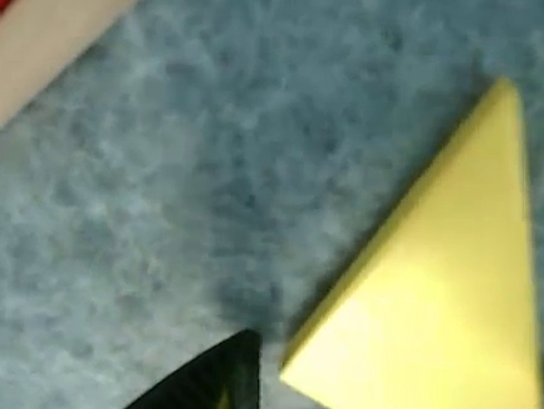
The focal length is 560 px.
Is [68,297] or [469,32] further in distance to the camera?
[68,297]

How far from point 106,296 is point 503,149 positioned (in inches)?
3.26

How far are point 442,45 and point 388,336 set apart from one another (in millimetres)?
52

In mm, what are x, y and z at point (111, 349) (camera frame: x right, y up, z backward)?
(-36, -32, -126)

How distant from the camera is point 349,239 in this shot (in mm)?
106

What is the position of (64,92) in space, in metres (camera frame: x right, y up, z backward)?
(-0.037, 0.020, -0.104)

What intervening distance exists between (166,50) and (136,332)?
0.197 ft

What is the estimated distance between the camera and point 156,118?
4.05 inches

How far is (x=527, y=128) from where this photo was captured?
0.092 metres

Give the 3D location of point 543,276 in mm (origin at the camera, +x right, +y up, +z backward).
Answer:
(50, -13, -102)

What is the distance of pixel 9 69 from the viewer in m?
0.094

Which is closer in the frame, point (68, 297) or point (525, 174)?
point (525, 174)

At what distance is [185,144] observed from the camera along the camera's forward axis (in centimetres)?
10.4

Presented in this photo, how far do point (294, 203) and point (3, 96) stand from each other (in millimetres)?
52

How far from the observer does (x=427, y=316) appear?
10.2cm

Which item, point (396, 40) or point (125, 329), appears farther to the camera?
point (125, 329)

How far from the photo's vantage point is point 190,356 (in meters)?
0.123

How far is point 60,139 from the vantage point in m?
0.108

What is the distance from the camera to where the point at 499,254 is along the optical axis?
0.096m

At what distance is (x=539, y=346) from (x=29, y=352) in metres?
0.110
